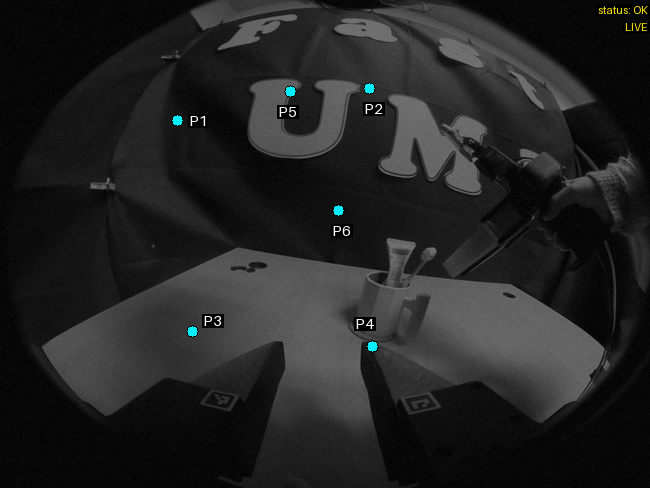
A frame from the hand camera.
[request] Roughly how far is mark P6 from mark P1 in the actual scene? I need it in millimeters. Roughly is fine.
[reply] ~672 mm.
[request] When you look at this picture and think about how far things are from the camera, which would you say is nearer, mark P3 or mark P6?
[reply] Mark P3.
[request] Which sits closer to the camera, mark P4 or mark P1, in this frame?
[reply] Mark P4.
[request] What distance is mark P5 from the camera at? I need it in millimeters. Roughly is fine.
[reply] ~479 mm.
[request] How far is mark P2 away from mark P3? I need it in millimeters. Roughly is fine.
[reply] ~787 mm.
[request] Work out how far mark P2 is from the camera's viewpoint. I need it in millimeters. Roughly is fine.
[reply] ~476 mm.
